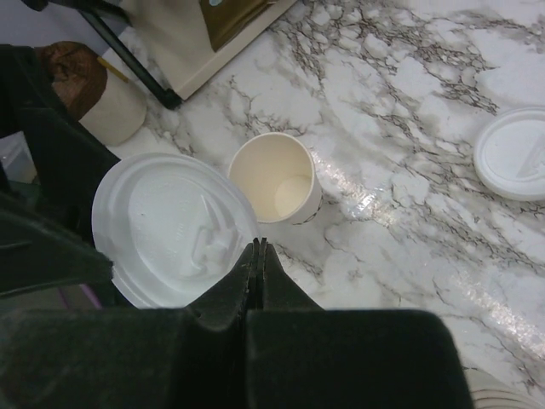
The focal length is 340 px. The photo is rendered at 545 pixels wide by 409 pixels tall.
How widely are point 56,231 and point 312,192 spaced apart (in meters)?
0.206

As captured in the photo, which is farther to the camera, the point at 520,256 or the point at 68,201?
the point at 520,256

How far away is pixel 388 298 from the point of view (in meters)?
0.363

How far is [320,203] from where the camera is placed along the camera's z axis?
390 mm

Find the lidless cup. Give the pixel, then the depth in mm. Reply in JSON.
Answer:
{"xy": [272, 181], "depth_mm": 409}

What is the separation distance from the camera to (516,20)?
0.374 m

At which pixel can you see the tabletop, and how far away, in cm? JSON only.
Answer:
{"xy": [409, 128], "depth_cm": 39.1}

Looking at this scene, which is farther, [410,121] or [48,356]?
[410,121]

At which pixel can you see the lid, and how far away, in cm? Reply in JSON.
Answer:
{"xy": [170, 230], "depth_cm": 17.1}

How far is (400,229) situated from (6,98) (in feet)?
1.180

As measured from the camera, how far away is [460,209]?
0.357m

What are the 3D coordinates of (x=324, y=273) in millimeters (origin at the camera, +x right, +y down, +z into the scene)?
(59, 79, 391)

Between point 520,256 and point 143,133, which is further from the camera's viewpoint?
point 143,133

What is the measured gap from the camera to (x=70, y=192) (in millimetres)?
226

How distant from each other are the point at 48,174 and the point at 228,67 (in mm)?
339

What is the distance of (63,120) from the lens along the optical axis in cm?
20.7

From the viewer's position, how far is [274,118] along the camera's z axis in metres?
0.451

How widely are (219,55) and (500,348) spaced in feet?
1.581

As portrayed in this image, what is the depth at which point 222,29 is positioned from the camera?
456 millimetres

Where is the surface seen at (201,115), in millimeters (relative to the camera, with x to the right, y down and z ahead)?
(-108, -134, 492)
